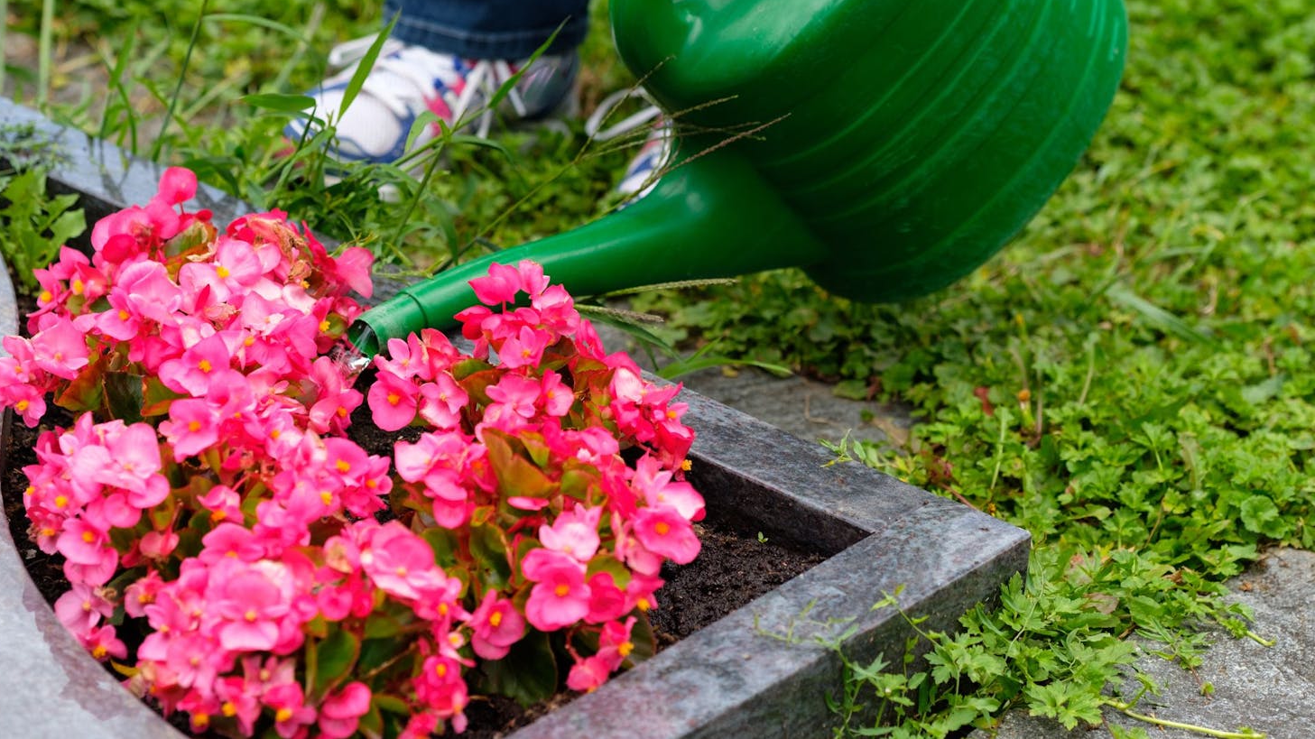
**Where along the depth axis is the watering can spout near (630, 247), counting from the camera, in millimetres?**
1184 millimetres

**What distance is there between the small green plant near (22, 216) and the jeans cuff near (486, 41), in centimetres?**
42.1 centimetres

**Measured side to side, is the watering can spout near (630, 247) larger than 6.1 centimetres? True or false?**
false

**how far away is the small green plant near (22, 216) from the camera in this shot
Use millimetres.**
1229 millimetres

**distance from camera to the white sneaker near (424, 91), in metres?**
1.518 metres

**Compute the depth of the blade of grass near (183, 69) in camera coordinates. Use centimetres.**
126.0 centimetres

